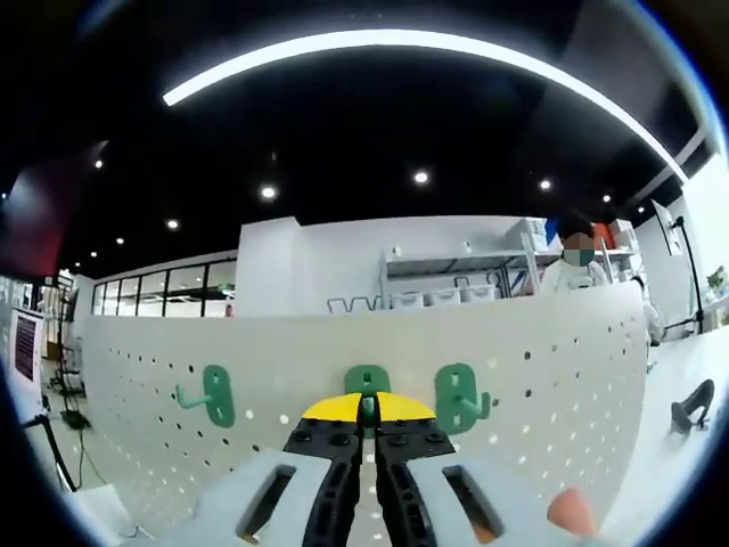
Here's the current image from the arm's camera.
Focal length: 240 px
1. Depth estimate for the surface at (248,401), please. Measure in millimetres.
126 mm
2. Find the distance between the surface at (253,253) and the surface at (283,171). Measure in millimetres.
1000 mm
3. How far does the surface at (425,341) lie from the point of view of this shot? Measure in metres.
0.132 m
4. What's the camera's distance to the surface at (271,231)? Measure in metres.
2.658 m
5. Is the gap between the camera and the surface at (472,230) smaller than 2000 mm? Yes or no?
No
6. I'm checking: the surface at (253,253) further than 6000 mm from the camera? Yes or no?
No
